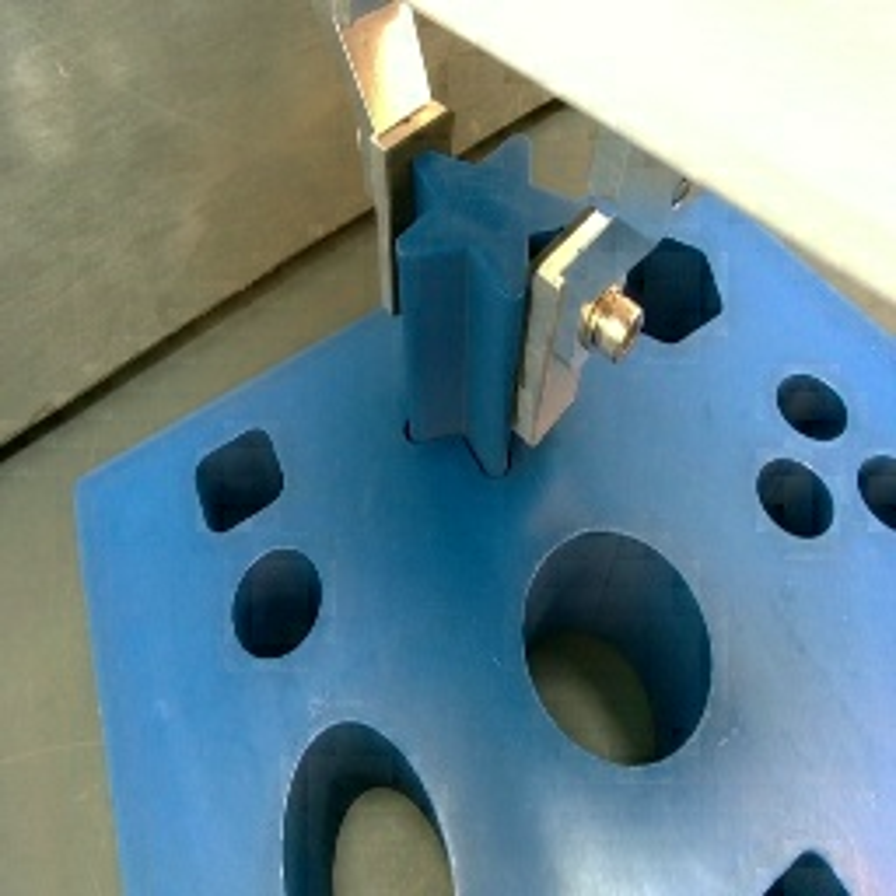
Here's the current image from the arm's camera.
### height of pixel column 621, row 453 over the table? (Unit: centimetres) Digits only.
4.6

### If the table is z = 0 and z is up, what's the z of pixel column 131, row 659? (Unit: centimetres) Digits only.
4.9

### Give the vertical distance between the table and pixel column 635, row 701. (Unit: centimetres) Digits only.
0.0

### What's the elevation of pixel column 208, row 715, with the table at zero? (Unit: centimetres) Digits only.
4.9

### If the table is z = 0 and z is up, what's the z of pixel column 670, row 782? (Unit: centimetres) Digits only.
4.5

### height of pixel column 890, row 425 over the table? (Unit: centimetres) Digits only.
4.3

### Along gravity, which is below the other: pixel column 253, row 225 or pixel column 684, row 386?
pixel column 253, row 225

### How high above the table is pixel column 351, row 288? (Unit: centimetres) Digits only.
0.0

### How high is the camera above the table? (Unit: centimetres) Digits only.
17.1

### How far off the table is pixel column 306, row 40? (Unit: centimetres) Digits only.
5.7

